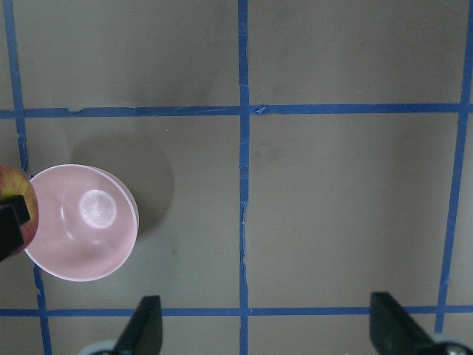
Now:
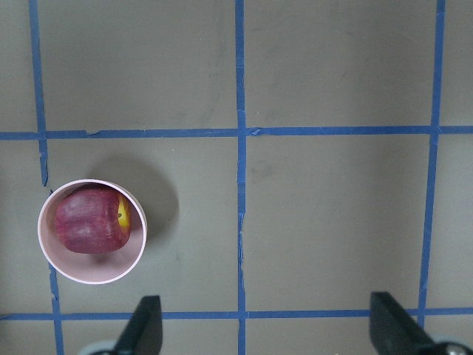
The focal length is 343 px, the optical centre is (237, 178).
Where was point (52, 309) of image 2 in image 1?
[37, 305]
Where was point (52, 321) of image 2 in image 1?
[37, 317]
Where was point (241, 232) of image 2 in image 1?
[243, 223]
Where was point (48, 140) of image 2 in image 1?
[26, 119]
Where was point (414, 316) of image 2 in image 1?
[432, 315]
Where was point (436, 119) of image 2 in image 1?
[466, 96]
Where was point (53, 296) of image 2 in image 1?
[38, 291]
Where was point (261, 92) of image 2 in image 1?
[267, 64]
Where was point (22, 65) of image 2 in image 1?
out of view
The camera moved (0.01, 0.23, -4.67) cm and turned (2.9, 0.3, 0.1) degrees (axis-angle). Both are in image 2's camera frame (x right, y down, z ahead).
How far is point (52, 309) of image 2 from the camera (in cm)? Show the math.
Match in image 1: (37, 305)
Lens distortion: small
Corrected for the turn = (37, 305) rotated by (-2.9, -0.3, -0.1) degrees = (31, 326)
Disparity in x = 31 - 52 = -21 px
Pixels from centre = 31 - 237 = -206 px
Depth = (focal length × move right - pixels from centre × move ahead) / disparity = (343 × 0.01 - (-206) × (-4.67)) / (-21) = (3.43 - 962.02) / (-21) = -958.59 / (-21) = 45.6 cm
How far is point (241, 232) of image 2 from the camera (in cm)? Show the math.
Match in image 1: (243, 223)
Lens distortion: small
Corrected for the turn = (243, 223) rotated by (-2.9, -0.3, -0.1) degrees = (241, 241)
Disparity in y = 241 - 232 = 9 px, too small to triangulate
Depth ≈ 43.3 cm
